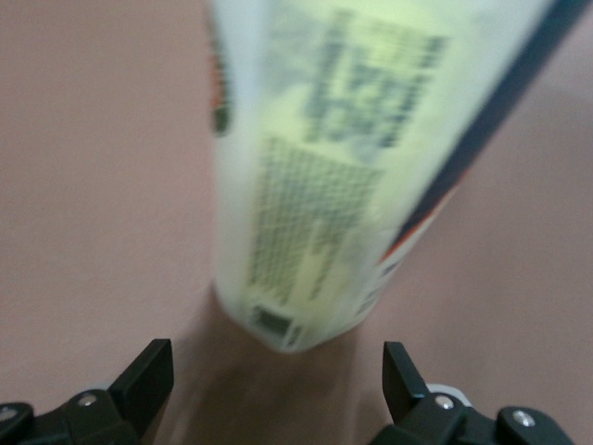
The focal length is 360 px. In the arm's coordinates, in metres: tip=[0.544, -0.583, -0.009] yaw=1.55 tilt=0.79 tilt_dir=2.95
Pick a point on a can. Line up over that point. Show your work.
Can: at (315, 205)
Going straight down, the gripper lands at: (276, 362)
Gap right in the image ~ -0.001 m
Gap up in the image ~ 0.004 m
Image right, in the arm's axes = (cos(yaw), sin(yaw)) = (cos(1.55), sin(1.55)) = (0.021, 1.000)
Image up, in the arm's axes = (-sin(yaw), cos(yaw)) = (-1.000, 0.021)
Move = gap right * image right + gap up * image up = -0.001 * (0.021, 1.000) + 0.004 * (-1.000, 0.021) = (-0.004, -0.001) m
Goal = tip + move = (0.544, -0.583) + (-0.004, -0.001) = (0.540, -0.584) m
Length of the move = sqrt((-0.004)**2 + (-0.001)**2) = 0.004 m
Lined up before the move (within 0.02 m)? 0.004 < 0.02, so yes
